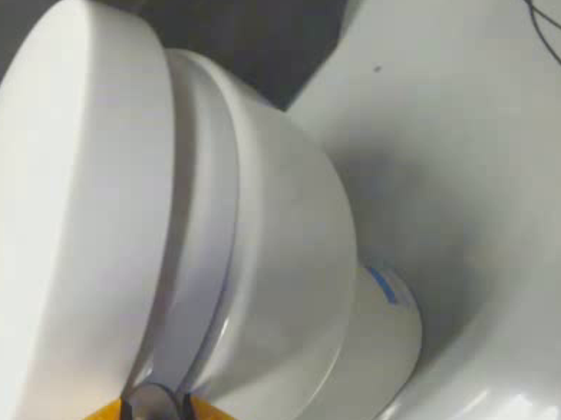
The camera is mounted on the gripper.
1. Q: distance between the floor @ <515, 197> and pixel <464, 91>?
19.0cm
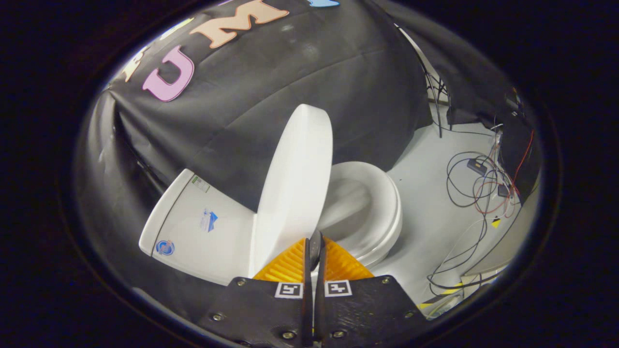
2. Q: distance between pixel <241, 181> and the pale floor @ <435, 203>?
98.8cm
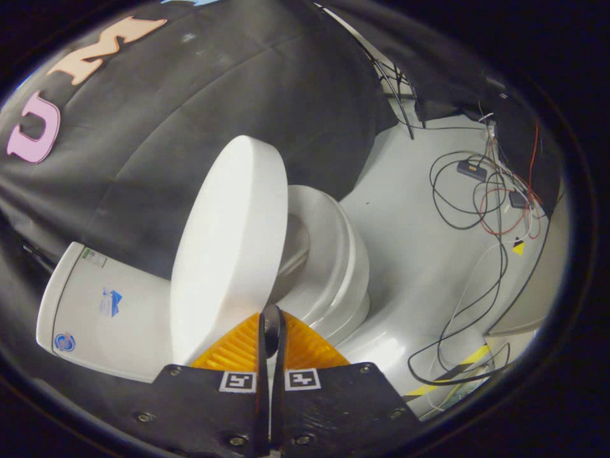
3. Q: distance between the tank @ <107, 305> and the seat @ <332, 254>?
46.0cm
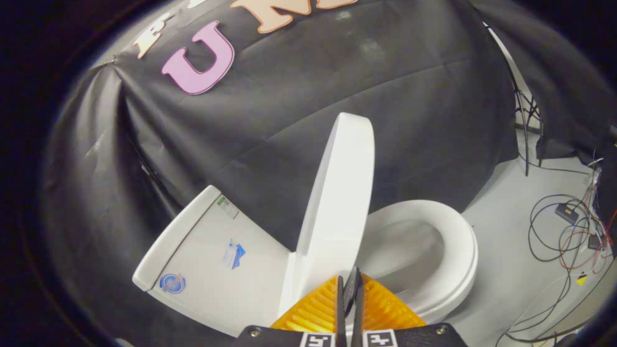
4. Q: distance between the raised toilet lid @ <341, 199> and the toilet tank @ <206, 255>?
36.1cm
